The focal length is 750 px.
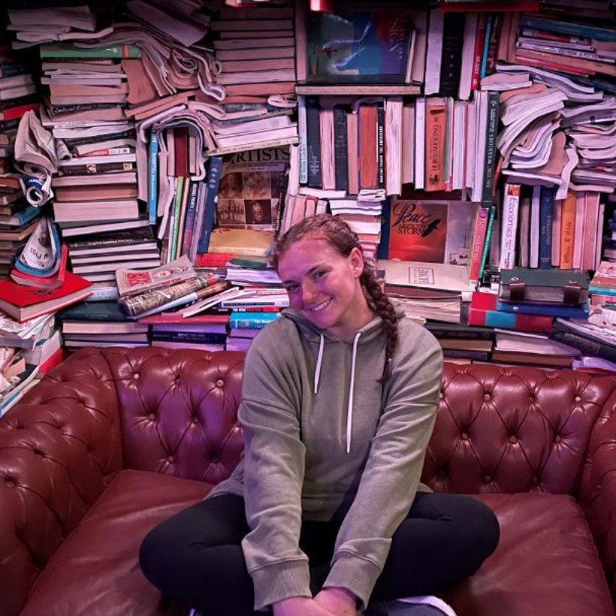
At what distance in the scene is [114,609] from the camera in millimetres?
1607

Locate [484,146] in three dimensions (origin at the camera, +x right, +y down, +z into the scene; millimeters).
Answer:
(614, -562, 2580)

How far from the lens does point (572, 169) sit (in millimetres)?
2593

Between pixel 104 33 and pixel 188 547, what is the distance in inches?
68.8

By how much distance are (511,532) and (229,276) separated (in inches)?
54.4

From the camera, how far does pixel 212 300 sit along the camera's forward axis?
8.81 ft

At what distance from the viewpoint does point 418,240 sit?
289 centimetres

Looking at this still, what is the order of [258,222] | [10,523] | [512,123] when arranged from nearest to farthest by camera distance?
[10,523] → [512,123] → [258,222]

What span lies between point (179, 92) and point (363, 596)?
6.08 ft

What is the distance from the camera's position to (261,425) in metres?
1.66

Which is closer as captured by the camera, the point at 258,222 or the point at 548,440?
the point at 548,440

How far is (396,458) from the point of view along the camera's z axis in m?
1.63

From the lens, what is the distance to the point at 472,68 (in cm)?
255

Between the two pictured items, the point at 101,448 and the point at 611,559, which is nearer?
the point at 611,559

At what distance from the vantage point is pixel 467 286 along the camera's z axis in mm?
2761

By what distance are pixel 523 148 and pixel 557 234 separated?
37 centimetres

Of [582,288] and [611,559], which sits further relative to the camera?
[582,288]

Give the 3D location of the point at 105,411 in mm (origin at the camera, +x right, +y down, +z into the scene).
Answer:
(-545, 278, 2066)

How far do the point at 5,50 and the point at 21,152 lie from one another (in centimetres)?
34

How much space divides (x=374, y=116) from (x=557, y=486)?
1354 mm

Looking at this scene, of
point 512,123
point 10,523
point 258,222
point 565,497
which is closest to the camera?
point 10,523

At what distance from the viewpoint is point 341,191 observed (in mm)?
2709

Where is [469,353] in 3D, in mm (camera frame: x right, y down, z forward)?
(575, 162, 2683)
